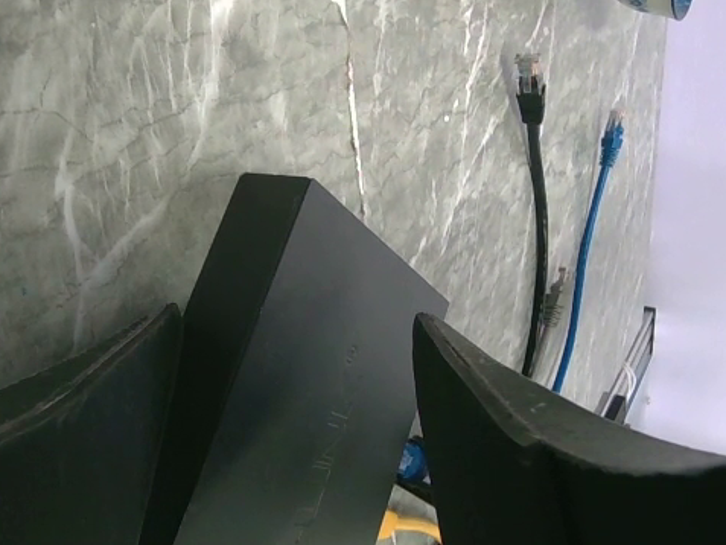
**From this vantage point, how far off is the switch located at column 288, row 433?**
0.158 meters

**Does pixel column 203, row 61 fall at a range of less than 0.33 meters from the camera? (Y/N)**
Y

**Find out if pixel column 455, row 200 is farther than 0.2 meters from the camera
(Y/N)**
Y

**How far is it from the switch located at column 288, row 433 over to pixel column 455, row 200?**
0.157 meters

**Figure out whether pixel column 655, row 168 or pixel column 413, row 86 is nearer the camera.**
pixel column 413, row 86

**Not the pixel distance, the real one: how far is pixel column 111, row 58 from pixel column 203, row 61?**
0.026 meters

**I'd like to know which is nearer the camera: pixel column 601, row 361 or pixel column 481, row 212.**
pixel column 481, row 212

